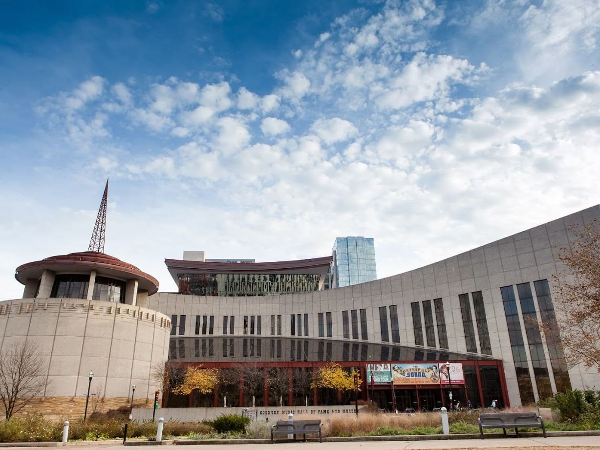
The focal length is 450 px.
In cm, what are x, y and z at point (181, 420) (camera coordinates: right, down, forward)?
(-1031, 1694, 3875)

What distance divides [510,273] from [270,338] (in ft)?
113

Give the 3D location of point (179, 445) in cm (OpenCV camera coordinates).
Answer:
(-574, 1052, 2130)

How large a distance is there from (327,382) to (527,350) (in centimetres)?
2217

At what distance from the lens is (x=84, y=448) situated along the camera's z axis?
2225 centimetres

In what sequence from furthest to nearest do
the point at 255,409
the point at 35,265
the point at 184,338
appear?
the point at 184,338 > the point at 35,265 > the point at 255,409

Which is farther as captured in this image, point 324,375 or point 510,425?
point 324,375

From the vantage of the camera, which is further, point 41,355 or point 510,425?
point 41,355

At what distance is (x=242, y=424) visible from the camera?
26.3 meters

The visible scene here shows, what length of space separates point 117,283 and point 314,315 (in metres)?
32.2

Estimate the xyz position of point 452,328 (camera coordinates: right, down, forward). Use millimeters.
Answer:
(19095, 12934, 56094)

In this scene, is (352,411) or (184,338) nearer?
(352,411)

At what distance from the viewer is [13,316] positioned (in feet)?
137

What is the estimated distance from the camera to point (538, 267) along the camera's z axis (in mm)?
49656

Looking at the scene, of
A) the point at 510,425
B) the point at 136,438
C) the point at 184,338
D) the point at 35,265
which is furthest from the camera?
the point at 184,338

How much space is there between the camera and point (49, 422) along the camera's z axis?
92.1ft

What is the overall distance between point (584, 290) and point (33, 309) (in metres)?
46.5

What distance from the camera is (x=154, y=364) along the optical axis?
46562mm

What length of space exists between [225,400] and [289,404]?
6534 mm

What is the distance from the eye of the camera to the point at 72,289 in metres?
47.2

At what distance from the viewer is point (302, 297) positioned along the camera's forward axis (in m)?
73.5

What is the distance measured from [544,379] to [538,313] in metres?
6.78

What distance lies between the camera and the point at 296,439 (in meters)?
22.2
